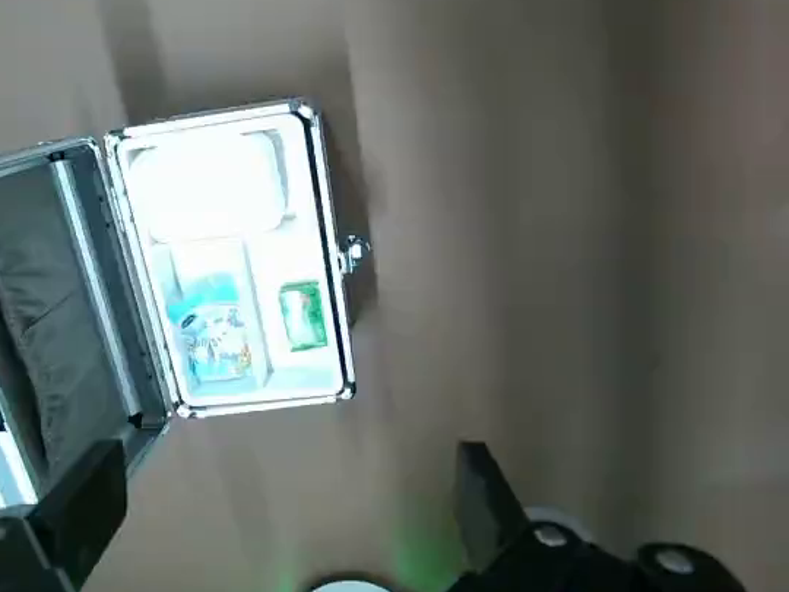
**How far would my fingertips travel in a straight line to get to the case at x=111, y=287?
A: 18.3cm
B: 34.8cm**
B

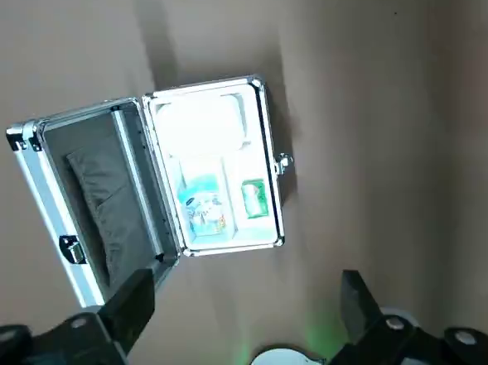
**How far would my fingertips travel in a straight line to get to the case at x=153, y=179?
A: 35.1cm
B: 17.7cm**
A

